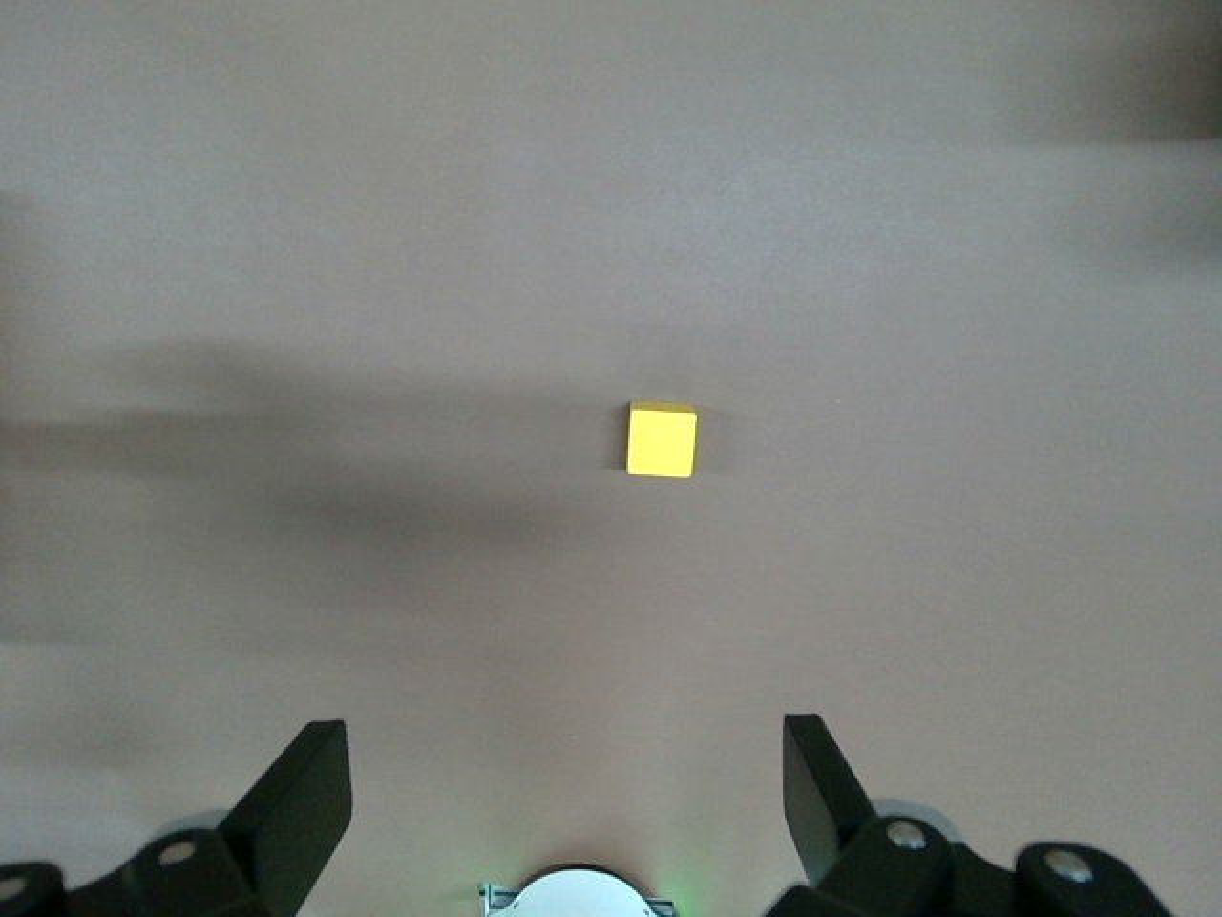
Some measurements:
1. Distance of the block at pixel (663, 440) from the lens? A rough figure will do.
around 55 centimetres
2. How much jaw opening does the block at pixel (663, 440) require? A rough figure will do.
around 5 centimetres
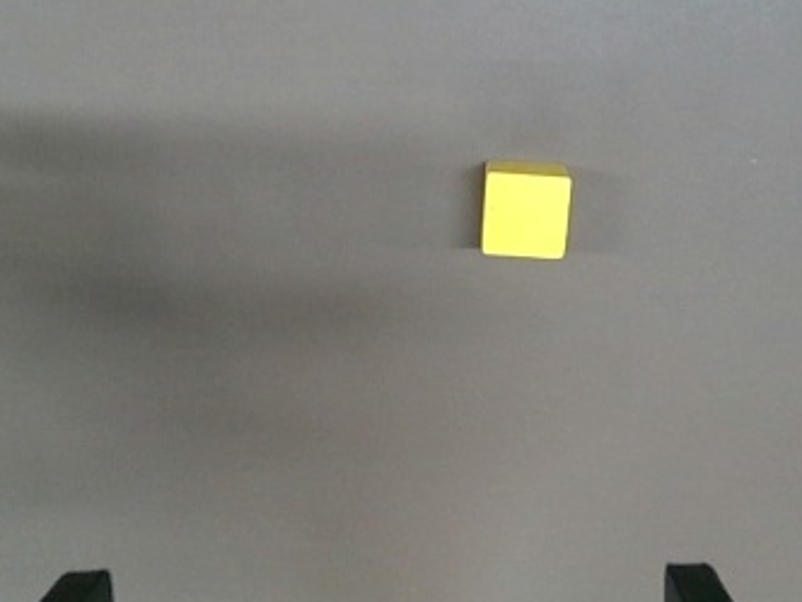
3. Distance of the block at pixel (525, 211) from the lens? A rough figure will do.
around 55 centimetres
